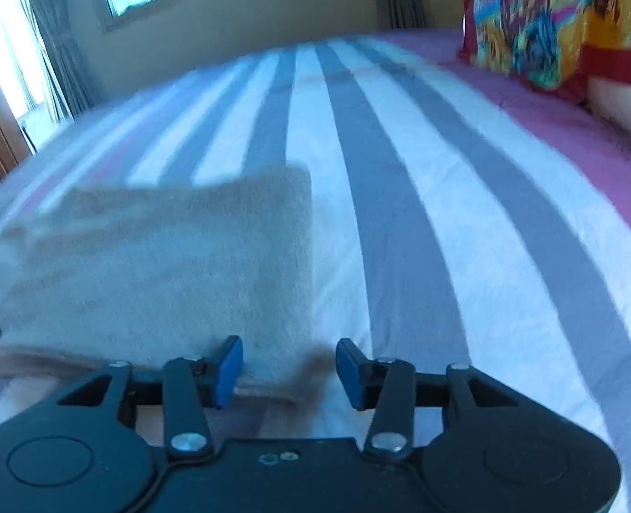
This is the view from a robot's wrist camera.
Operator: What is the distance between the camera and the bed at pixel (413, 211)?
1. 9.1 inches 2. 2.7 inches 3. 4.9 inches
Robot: 1
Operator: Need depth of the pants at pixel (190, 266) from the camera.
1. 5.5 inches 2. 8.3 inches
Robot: 2
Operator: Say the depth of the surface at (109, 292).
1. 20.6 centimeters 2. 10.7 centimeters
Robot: 1
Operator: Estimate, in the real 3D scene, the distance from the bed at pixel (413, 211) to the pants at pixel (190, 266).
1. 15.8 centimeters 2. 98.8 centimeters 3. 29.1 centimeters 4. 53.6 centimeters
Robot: 1
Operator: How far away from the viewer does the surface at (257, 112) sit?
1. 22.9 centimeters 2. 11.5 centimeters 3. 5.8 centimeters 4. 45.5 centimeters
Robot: 4
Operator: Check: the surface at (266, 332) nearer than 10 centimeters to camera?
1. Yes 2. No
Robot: 2
